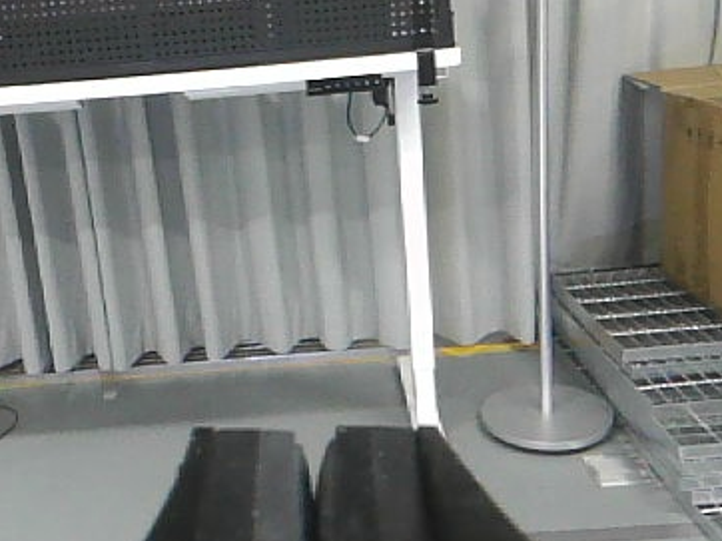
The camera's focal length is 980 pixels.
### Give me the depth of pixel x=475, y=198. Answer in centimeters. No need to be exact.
Around 244 centimeters

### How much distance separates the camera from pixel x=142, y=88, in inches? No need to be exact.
Around 63 inches

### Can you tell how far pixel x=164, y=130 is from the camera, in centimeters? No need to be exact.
Around 233 centimeters

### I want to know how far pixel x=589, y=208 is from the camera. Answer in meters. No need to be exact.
Around 2.62 meters

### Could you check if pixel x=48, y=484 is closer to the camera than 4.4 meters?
Yes

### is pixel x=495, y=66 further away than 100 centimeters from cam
Yes

